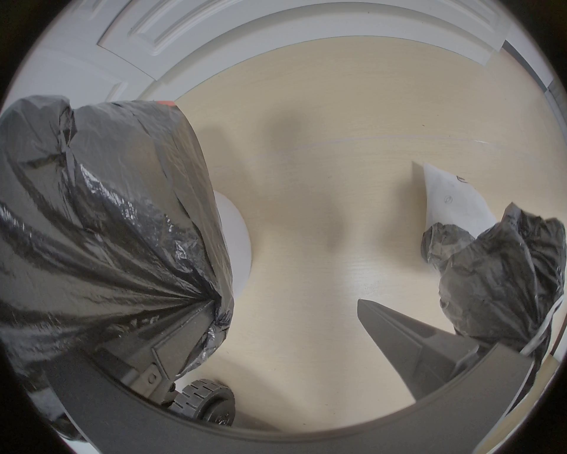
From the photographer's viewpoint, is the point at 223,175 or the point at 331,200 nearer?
the point at 331,200

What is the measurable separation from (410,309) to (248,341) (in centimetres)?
23.1

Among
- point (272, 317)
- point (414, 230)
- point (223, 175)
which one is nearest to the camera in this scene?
point (414, 230)

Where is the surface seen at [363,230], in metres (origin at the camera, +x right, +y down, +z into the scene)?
(0.090, 0.004, 0.160)

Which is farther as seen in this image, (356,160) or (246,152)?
(246,152)

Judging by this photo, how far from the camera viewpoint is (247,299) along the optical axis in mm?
202

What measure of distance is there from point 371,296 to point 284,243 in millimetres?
123

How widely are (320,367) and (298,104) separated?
37.6cm

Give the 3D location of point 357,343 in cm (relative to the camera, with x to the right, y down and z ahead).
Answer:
(9.5, 14.8, 15.5)

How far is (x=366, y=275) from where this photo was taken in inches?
6.18

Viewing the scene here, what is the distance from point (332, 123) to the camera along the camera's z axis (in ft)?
0.56

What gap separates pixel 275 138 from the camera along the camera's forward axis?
19.3 centimetres

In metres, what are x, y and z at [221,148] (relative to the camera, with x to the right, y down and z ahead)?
(-0.100, -0.128, 0.220)

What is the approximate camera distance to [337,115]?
16.8 centimetres

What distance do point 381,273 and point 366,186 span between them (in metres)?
0.10

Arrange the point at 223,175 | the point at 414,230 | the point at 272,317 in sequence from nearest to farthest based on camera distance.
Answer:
the point at 414,230, the point at 272,317, the point at 223,175

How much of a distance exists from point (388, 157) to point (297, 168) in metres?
0.11

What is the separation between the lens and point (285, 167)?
19.0cm

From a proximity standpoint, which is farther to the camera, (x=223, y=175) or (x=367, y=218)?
(x=223, y=175)

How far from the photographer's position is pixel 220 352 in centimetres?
21.7

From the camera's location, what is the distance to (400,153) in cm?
14.6

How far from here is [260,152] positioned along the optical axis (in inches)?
7.87

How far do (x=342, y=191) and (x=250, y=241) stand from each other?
13.2 centimetres
